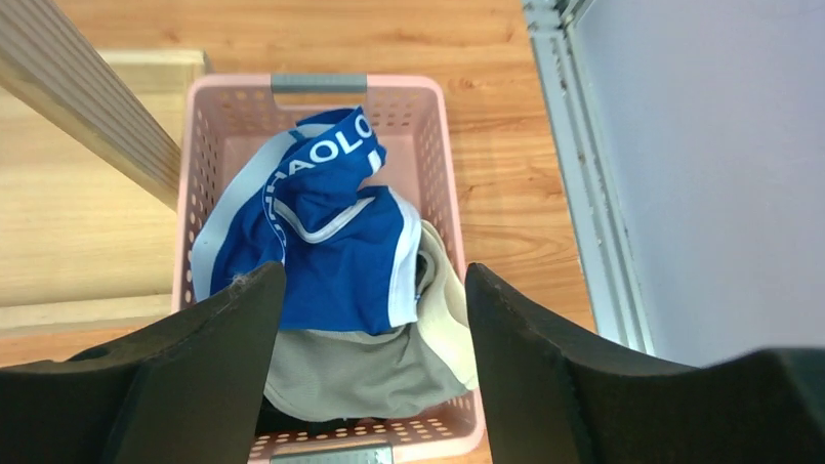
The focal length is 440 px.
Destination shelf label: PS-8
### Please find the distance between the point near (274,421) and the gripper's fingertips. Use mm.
215 millimeters

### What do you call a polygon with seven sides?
A heptagon

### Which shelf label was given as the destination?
The destination shelf label is PS-8.

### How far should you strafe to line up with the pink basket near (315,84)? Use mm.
Left by 59 millimeters

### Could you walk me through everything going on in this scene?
A pink plastic basket with grey handles sits on a wood-grain surface, holding crumpled blue, grey and cream fabric. Two dark gripper fingers reach in from the bottom of the view. A pale panel with a light metallic-looking edge stands on the right, and a ridged post crosses the upper left.

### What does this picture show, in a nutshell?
It shows a gripper's dark fingers over a pink basket of crumpled fabric on a wood-grain surface.

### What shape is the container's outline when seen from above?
A rounded rectangle

